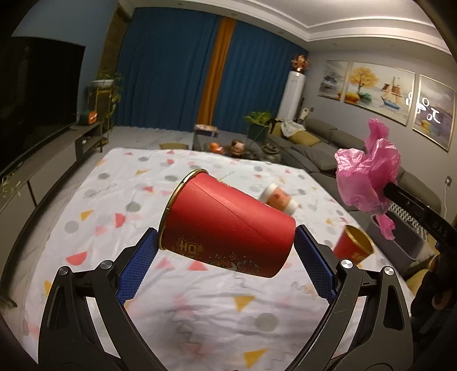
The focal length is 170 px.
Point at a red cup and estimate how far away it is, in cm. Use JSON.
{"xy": [228, 225], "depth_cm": 10.2}
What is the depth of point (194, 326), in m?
0.150
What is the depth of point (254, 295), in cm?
20.6
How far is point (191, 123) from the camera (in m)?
3.079
